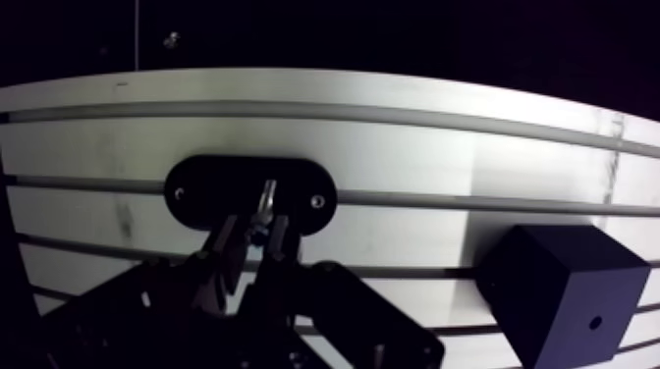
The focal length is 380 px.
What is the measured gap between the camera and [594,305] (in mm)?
170

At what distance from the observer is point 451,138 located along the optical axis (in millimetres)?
213

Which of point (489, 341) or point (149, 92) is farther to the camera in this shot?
point (489, 341)

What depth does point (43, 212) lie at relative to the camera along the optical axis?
0.752 feet

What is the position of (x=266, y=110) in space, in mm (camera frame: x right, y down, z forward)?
(-35, -49, 214)

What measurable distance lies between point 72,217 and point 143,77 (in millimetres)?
119

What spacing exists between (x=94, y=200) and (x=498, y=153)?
0.884 feet

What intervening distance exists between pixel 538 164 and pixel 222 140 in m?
0.200

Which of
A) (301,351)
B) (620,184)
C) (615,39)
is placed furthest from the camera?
(620,184)

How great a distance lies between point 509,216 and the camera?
22.8 centimetres

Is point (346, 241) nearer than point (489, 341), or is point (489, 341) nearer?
point (346, 241)

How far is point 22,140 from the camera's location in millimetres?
213

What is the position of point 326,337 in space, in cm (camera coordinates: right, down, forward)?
(0.0, 5.0, 12.5)

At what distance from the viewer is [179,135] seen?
21.4 centimetres

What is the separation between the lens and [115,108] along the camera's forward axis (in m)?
0.212

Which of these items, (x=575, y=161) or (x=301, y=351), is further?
(x=575, y=161)

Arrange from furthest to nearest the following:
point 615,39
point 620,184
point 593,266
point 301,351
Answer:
point 620,184, point 615,39, point 593,266, point 301,351

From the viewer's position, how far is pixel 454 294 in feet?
0.806

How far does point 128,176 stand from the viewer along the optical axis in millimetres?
221

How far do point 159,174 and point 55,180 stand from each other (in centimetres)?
9.7

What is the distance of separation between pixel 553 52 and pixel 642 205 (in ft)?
0.499

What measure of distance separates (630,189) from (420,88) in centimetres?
19.0

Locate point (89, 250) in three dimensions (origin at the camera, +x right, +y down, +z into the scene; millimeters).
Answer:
(-178, 42, 241)
